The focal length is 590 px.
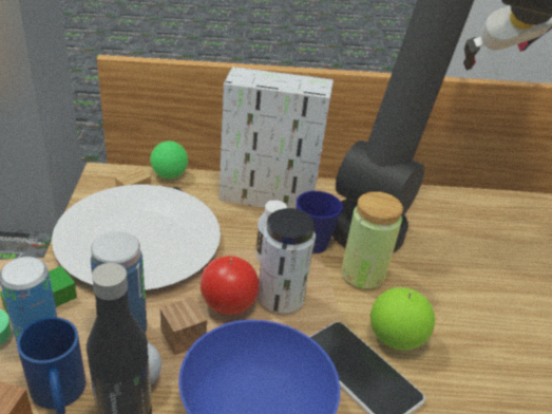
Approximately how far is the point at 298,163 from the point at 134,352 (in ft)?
1.552

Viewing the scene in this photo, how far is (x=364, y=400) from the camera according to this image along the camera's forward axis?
70.0 centimetres

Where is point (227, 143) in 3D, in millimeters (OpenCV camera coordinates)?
(-77, -101, 939)

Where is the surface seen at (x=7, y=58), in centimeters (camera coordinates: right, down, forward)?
(-79.1, -43.9, 171.1)

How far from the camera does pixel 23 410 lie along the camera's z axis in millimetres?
622

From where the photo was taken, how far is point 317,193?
0.918m

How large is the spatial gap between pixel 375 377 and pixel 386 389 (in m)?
0.020

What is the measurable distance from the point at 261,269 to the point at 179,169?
31.0cm

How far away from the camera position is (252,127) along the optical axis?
36.09 inches

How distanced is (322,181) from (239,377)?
0.468 metres

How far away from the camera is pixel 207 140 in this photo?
1243mm

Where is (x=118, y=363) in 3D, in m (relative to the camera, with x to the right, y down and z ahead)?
(-0.148, 0.147, 0.544)

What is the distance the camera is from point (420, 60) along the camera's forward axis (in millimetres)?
815

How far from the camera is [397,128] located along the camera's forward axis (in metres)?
0.848

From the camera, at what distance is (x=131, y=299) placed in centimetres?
69.2

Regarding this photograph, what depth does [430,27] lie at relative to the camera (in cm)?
80.0
